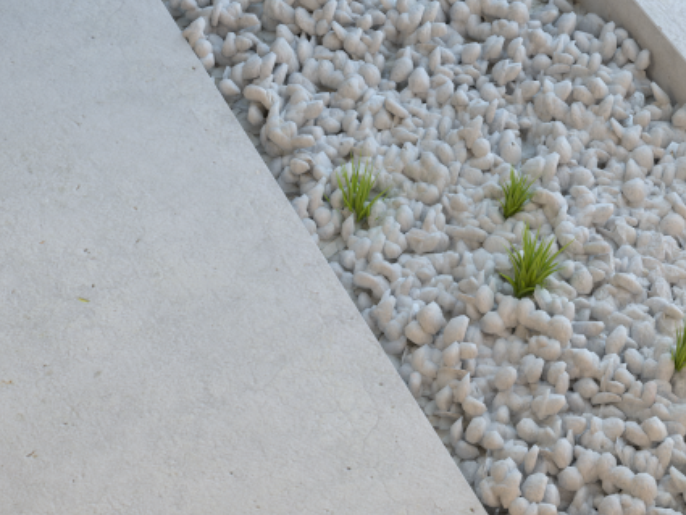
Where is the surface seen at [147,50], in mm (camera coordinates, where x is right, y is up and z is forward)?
(-325, 339, 2434)

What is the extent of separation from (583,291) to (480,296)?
0.18 meters

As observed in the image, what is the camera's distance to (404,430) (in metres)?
2.01

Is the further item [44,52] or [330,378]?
[44,52]

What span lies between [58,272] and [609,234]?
33.9 inches

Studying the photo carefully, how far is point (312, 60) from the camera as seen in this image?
2466mm

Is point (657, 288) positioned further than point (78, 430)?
Yes

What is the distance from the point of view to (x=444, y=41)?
2547mm

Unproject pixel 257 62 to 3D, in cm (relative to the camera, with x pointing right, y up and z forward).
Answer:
(-14, 32, 242)

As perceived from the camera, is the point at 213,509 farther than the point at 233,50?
No

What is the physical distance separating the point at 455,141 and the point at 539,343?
0.42 metres

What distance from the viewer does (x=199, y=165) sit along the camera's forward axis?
2289 millimetres

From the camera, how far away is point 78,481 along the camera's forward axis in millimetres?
1931

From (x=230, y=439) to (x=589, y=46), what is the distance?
3.28 feet

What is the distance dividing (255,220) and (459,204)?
12.9 inches

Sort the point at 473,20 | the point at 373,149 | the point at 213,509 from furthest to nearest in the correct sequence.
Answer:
1. the point at 473,20
2. the point at 373,149
3. the point at 213,509

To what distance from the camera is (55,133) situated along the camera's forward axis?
2310 millimetres

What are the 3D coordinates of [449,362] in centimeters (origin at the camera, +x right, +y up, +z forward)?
(16, -15, 208)

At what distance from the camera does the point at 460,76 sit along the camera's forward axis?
8.10ft

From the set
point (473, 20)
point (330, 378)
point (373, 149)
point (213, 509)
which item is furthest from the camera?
point (473, 20)

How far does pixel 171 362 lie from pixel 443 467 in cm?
42

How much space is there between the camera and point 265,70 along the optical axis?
2.41 m

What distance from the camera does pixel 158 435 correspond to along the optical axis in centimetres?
198
